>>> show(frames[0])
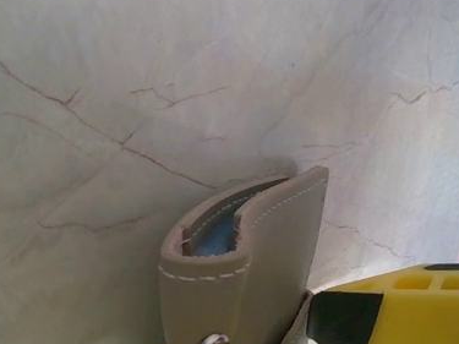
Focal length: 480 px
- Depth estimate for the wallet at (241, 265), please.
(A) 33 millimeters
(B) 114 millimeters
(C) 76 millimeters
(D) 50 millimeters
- (C)
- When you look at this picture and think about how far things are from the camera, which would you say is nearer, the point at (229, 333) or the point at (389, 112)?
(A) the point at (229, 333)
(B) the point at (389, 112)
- (A)
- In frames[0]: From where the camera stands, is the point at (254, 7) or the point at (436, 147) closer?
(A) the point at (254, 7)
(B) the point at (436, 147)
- (A)
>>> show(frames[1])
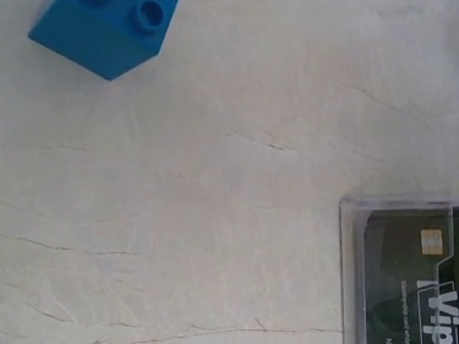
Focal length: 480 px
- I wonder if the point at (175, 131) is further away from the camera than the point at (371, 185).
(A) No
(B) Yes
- (A)
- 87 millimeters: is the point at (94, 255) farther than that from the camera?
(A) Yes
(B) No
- (A)
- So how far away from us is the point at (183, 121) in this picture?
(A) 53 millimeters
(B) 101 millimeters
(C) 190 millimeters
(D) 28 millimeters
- (C)
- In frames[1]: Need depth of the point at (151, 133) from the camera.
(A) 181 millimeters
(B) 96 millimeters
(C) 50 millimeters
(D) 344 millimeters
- (A)
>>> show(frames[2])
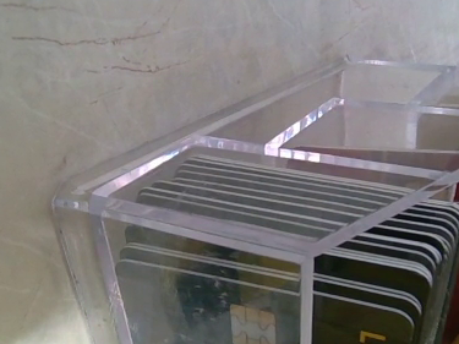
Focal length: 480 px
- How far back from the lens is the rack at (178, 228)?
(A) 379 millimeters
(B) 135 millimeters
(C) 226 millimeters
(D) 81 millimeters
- (D)
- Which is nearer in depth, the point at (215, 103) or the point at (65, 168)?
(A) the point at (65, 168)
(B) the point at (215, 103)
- (A)
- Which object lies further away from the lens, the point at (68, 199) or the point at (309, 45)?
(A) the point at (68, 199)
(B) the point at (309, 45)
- (B)
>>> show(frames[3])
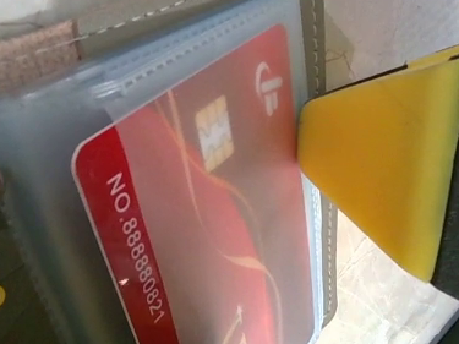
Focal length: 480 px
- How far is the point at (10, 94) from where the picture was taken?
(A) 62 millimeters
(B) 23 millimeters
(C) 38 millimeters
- (A)
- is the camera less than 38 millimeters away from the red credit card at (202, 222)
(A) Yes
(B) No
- (B)
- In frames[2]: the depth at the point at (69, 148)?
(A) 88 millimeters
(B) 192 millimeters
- (A)
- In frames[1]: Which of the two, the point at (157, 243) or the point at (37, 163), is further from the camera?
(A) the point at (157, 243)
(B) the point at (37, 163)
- (A)
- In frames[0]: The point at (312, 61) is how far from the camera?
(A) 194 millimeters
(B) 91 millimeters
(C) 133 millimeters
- (C)
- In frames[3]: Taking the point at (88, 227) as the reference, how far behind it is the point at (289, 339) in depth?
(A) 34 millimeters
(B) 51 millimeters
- (B)
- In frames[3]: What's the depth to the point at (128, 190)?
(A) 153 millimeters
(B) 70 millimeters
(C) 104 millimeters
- (B)
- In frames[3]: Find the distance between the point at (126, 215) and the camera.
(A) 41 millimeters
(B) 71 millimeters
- (B)
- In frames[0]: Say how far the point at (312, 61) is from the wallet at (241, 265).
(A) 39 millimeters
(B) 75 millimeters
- (B)
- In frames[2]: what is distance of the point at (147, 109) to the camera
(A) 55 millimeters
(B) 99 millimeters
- (B)
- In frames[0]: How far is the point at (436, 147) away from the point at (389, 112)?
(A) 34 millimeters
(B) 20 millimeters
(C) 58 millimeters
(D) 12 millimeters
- (C)
